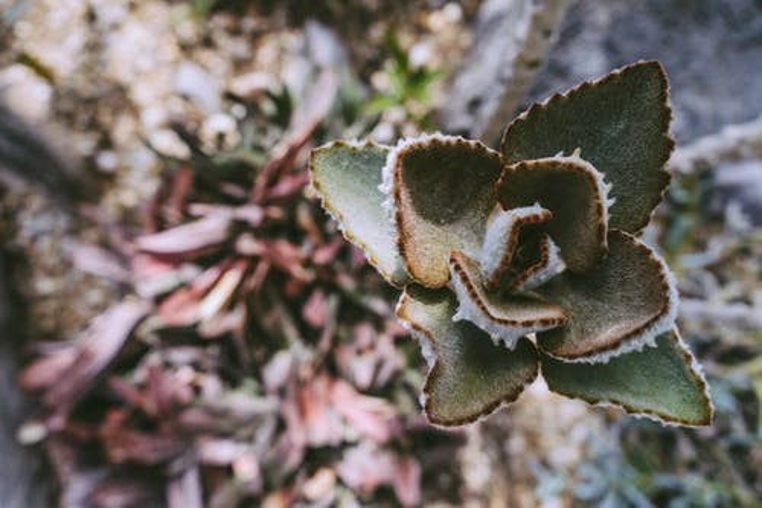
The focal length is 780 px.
> What would you say the width of the rosette of leaves located at (x=531, y=254) is in cm? Just the number.
12.9
> Out of the rosette of leaves located at (x=531, y=254) and the pink leaf located at (x=188, y=238), which is closer in?
rosette of leaves
> I'm curious how wide the pink leaf located at (x=188, y=238) is. Give it in cm. Just the number.
2.0
